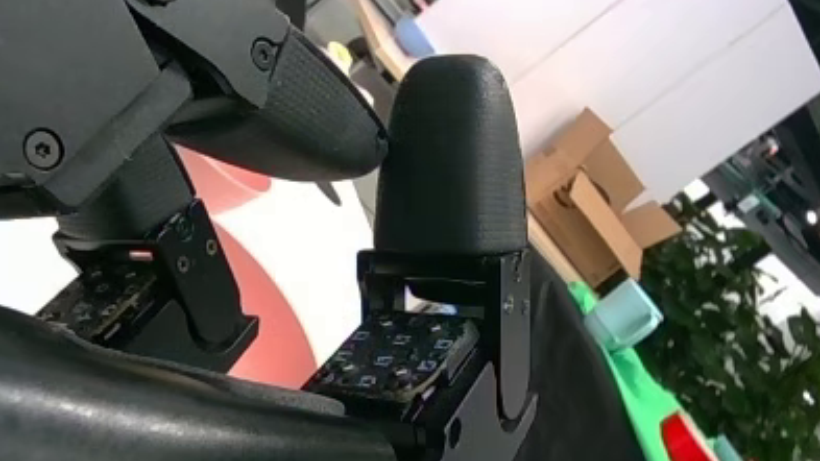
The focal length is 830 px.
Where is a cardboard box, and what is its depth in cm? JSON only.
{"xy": [583, 186], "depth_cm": 231.9}
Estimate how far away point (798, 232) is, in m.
4.78
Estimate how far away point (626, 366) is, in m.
1.21
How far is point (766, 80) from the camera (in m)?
2.61
